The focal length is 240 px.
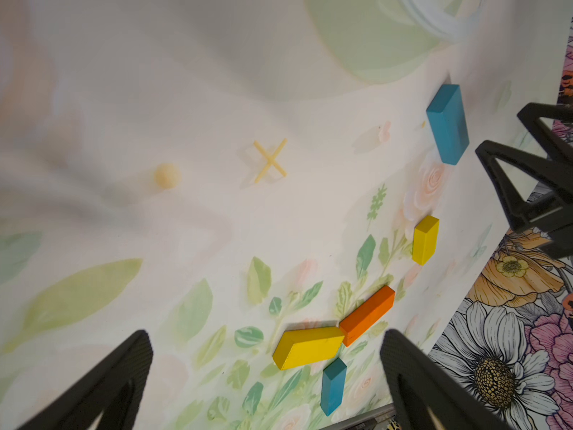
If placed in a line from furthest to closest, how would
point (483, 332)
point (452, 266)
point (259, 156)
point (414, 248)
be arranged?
1. point (483, 332)
2. point (452, 266)
3. point (414, 248)
4. point (259, 156)

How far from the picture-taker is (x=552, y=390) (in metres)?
0.610

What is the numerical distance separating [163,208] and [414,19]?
215 millimetres

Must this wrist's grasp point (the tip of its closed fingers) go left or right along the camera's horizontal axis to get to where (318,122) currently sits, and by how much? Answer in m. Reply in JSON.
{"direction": "right", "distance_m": 0.028}

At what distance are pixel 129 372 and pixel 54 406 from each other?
0.066ft

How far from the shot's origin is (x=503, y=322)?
69.2 cm

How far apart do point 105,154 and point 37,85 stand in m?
0.029

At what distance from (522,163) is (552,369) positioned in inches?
26.56

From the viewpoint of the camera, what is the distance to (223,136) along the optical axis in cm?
12.6

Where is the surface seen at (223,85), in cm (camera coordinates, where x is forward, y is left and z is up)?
(11.6, 3.2, 6.0)

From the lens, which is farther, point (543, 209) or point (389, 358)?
point (543, 209)

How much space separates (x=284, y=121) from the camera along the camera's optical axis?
145 millimetres

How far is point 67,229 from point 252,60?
0.376 ft

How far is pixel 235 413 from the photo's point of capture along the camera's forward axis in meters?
0.238

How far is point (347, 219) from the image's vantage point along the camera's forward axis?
0.224 metres

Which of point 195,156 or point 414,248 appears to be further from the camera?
point 414,248

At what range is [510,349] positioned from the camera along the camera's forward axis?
66.9 cm

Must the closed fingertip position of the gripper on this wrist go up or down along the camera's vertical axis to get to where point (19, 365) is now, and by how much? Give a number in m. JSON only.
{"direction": "down", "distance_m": 0.020}

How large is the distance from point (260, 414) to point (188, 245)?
226mm

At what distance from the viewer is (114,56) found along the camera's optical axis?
3.45 inches

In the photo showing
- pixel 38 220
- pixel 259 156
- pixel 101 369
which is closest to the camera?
pixel 101 369

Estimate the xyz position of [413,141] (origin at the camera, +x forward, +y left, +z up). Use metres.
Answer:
(0.240, -0.121, 0.067)

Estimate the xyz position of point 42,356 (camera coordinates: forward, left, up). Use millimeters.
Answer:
(114, 122, -66)

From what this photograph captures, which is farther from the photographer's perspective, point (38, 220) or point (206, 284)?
point (206, 284)

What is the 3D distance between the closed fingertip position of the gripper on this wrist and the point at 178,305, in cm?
8.3

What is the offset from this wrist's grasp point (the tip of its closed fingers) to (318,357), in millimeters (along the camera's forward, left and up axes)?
(168, -40, -94)

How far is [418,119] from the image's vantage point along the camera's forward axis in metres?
0.231
